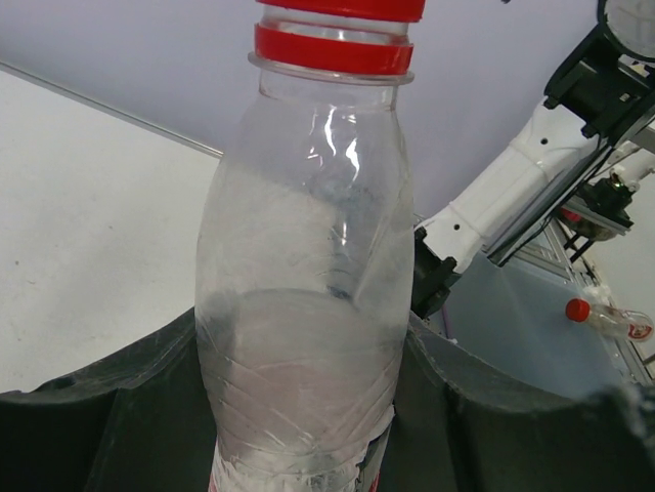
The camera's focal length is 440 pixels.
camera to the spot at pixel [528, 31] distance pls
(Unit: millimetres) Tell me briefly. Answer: The distance from the camera to the spot at pixel [528, 31] is 636 mm.
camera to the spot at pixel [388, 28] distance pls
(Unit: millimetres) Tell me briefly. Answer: The distance from the camera to the spot at pixel [388, 28] is 73 mm.
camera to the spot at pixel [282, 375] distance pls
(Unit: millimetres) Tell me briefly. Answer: The distance from the camera to the spot at pixel [282, 375] is 87 mm.
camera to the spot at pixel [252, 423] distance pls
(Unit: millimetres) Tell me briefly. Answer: The distance from the camera to the spot at pixel [252, 423] is 93 mm.
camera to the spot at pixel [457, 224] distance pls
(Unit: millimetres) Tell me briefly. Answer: The distance from the camera to the spot at pixel [457, 224] is 475 mm.
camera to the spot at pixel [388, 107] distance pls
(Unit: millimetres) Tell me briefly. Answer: The distance from the camera to the spot at pixel [388, 107] is 81 mm.
